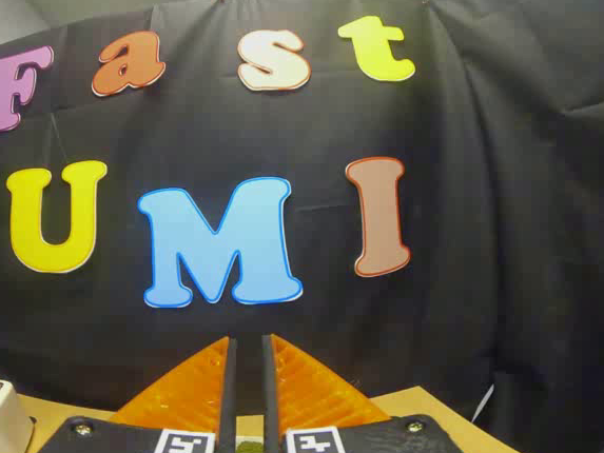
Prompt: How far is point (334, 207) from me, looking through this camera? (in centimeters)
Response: ~74.6 centimeters

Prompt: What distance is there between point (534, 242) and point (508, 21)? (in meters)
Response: ~0.627 meters

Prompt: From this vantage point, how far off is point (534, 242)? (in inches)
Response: ~25.6 inches

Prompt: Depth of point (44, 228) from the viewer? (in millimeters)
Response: ~631 millimeters

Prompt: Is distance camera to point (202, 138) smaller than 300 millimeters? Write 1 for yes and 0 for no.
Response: 0

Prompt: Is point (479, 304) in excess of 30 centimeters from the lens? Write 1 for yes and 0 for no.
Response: 1

